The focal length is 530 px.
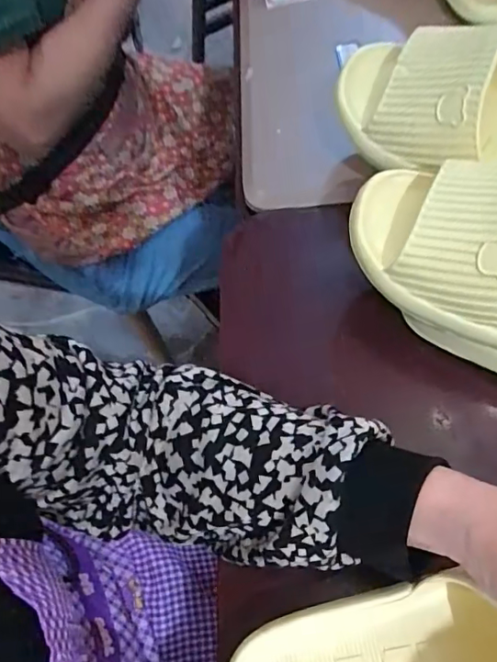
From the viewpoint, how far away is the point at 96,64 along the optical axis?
0.73m

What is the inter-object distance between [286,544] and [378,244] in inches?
8.68

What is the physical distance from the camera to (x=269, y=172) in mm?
717

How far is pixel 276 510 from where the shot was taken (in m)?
0.28

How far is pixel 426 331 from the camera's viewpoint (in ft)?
1.22

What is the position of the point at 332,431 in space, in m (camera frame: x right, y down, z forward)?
(0.045, 0.055, 0.270)

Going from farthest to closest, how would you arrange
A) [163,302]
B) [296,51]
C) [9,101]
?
[163,302], [9,101], [296,51]

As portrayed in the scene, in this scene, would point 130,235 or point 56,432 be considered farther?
point 130,235

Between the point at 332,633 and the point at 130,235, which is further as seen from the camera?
the point at 130,235

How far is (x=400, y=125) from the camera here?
0.42m

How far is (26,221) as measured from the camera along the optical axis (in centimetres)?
80.1

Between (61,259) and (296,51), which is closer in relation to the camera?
(296,51)

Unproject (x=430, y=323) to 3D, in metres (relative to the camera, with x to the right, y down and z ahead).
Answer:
(0.126, -0.002, 0.361)

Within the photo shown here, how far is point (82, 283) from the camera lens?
877mm

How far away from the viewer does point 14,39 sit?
23.84 inches

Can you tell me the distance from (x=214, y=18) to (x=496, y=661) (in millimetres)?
1939

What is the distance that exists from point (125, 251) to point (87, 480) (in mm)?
581

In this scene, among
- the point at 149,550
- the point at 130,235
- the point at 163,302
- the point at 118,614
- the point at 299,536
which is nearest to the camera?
the point at 299,536

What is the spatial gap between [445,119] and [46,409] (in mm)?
330

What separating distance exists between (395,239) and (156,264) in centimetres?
53.1

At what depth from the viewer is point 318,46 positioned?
0.55m

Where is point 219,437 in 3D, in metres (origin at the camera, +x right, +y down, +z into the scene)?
(-0.016, 0.063, 0.297)

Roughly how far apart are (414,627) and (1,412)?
247 mm
